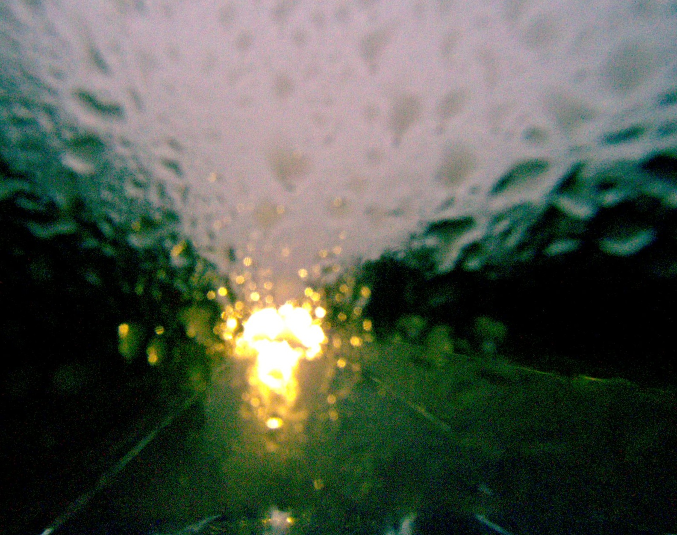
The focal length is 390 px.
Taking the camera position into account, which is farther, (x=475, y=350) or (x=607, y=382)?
(x=475, y=350)

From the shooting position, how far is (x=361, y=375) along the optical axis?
1051 cm

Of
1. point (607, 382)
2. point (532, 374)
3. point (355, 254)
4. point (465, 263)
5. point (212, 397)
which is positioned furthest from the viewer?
point (355, 254)

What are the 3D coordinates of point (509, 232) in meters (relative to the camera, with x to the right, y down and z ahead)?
(7.89, -1.52, 20.31)

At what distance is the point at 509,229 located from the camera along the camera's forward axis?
72.6 ft

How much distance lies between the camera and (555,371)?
34.7 feet

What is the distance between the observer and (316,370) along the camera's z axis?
37.2ft

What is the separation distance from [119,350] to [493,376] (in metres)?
12.9

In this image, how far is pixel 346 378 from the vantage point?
10052 millimetres

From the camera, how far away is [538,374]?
1013 centimetres

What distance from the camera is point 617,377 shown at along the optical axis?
1055 centimetres

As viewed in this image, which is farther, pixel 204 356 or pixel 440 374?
pixel 204 356

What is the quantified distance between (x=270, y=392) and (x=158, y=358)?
1119 cm

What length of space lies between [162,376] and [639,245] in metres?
14.2

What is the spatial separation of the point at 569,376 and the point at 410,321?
2056 centimetres

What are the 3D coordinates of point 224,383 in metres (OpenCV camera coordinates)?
(-2.89, 2.88, 9.10)

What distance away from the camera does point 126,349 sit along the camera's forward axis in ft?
49.3

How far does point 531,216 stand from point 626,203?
4.39 m

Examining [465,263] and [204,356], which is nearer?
[204,356]

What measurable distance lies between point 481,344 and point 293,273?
1631cm

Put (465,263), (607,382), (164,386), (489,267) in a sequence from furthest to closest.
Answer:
(465,263)
(489,267)
(607,382)
(164,386)

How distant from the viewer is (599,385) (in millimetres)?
8804

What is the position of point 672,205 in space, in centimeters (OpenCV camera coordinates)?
(921, -161, 1285)
